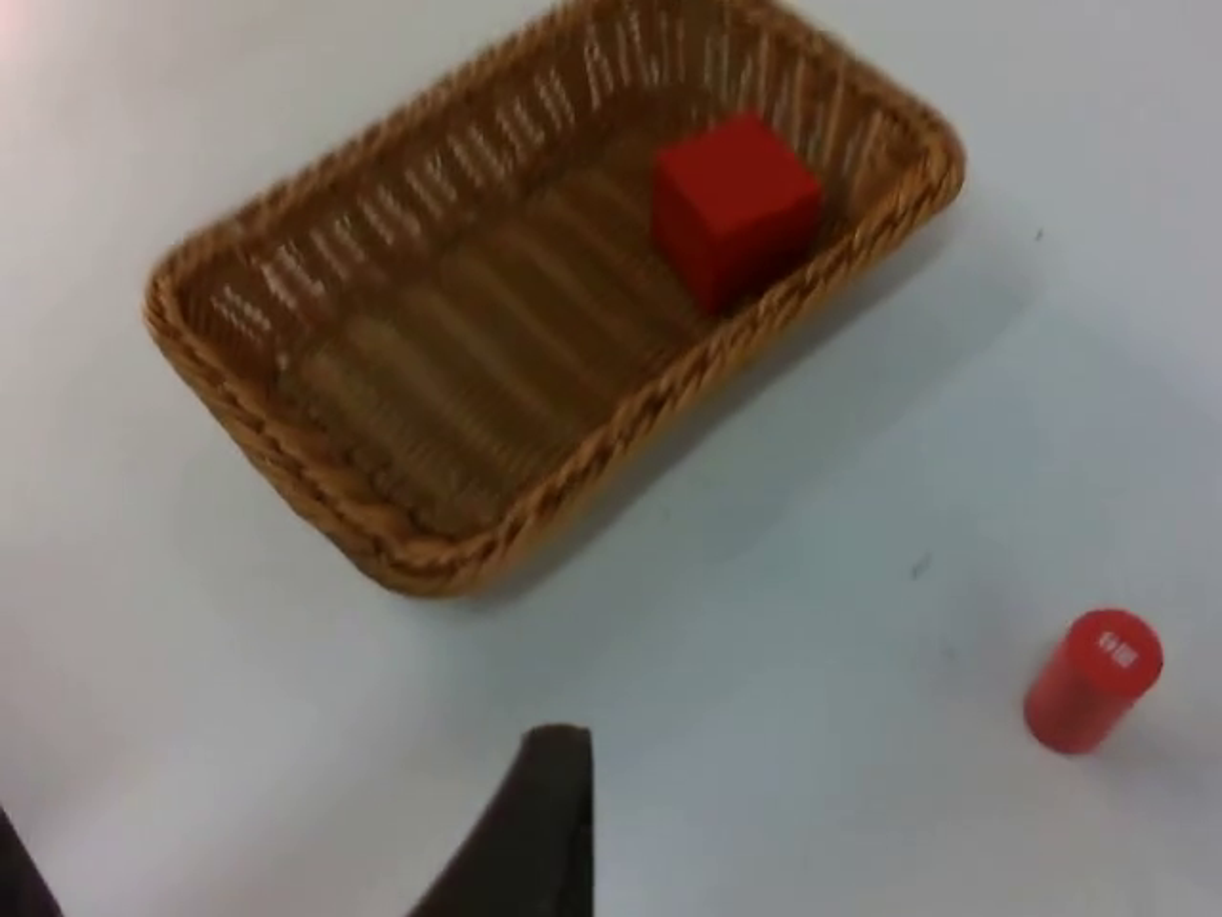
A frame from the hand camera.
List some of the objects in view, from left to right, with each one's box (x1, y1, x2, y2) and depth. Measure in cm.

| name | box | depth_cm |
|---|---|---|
| brown wicker basket | [145, 0, 964, 594] | 49.7 |
| red cube | [651, 115, 823, 313] | 45.1 |
| red cylinder | [1023, 609, 1163, 755] | 35.9 |

